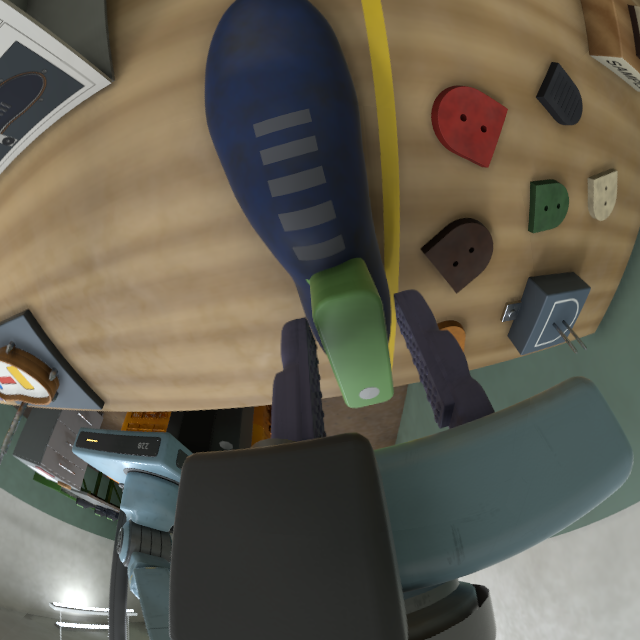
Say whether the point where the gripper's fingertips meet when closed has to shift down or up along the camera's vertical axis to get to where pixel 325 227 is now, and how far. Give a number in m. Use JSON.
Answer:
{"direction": "up", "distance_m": 0.041}

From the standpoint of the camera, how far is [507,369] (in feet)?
2.002

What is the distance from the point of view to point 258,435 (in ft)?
3.844

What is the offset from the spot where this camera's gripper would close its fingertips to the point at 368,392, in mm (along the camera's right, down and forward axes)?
(29, 34, 21)

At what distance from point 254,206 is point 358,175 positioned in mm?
51

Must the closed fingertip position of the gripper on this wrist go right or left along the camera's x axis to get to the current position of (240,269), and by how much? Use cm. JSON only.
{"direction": "left", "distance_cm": 5.7}

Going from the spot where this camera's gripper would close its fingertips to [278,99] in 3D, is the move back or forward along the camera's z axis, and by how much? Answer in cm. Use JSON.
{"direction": "back", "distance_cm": 2.5}

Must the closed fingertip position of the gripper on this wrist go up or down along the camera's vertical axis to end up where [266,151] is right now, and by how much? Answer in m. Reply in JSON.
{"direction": "up", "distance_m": 0.078}

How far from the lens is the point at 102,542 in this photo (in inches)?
95.30

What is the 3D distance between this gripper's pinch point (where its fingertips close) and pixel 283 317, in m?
0.116

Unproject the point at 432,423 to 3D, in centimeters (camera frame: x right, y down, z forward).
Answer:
(58.0, 53.3, 126.5)

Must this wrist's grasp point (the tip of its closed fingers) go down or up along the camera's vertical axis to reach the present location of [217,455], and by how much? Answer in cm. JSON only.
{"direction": "down", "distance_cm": 1.7}

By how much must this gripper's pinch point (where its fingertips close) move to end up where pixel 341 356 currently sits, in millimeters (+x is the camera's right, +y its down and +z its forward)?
(13, 12, 2)

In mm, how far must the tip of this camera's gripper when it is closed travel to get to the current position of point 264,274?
101

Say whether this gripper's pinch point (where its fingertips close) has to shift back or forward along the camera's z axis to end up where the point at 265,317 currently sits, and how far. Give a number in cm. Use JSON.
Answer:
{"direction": "forward", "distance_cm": 11.1}

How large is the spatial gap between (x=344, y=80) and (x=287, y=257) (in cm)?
9.9

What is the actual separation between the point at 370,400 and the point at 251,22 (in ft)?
0.691

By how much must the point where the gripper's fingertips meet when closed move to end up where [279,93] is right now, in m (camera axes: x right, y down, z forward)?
(-0.015, -0.105, -0.026)

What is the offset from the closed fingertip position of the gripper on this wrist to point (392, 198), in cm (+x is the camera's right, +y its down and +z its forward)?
(5.3, -8.8, 5.3)

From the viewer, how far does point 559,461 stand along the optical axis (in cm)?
3.5
